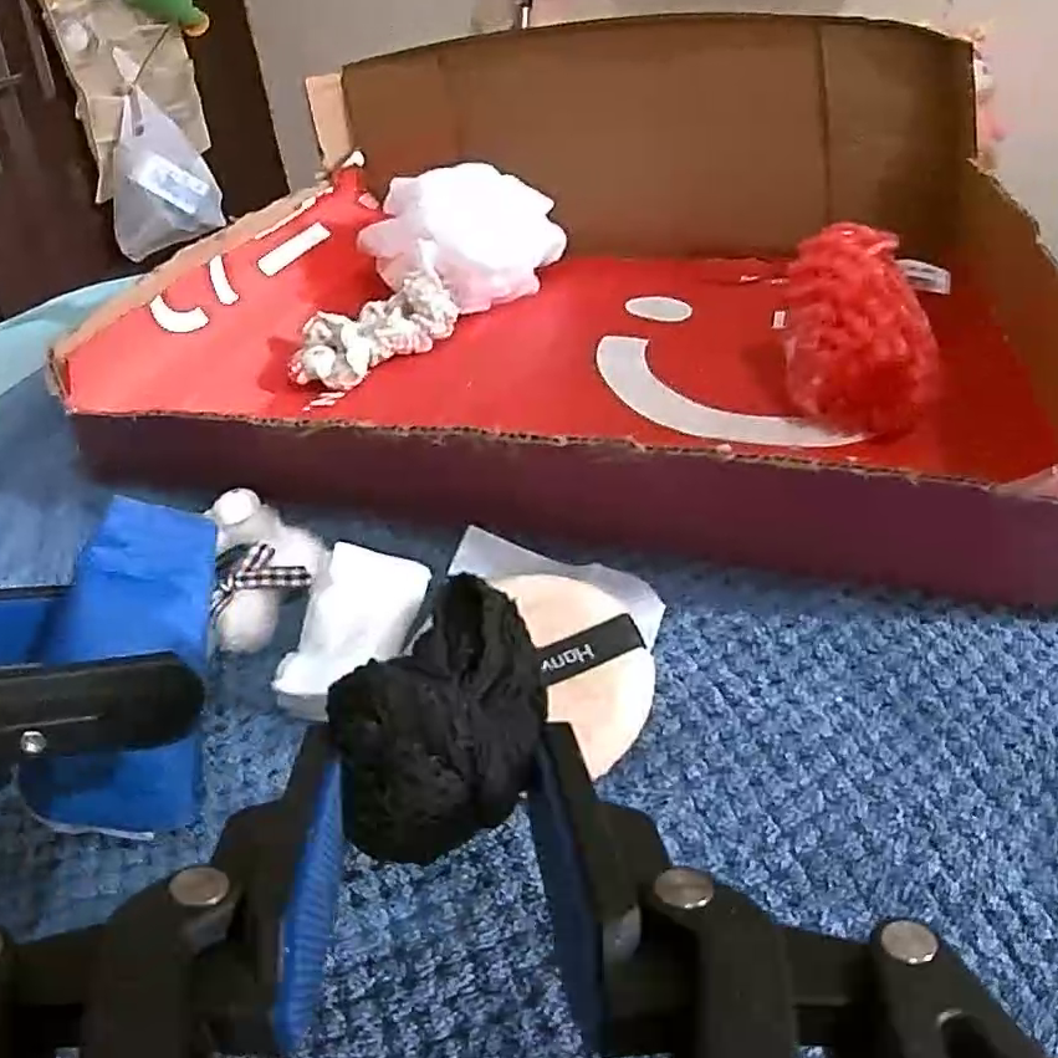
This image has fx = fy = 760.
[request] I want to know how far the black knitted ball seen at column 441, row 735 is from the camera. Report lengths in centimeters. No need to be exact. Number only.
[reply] 10
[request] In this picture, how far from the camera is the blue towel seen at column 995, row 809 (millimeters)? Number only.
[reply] 121
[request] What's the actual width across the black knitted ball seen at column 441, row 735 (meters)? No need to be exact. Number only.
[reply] 0.04
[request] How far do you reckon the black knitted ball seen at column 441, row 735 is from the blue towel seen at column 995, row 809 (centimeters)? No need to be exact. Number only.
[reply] 12
